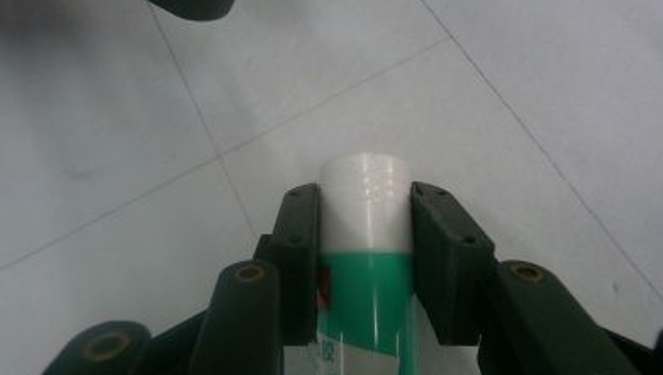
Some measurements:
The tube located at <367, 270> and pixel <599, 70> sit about 4.3in from each other.
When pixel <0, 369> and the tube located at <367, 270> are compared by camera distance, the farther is pixel <0, 369>.
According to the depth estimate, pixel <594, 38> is 4.9in from the camera.
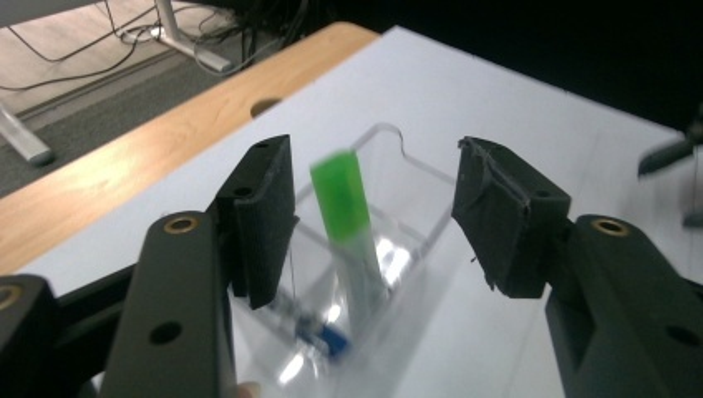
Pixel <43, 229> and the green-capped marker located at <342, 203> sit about 10.4in from each other.
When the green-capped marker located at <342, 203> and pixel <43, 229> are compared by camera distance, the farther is pixel <43, 229>.
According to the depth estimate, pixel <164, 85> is 58.1in from the camera.
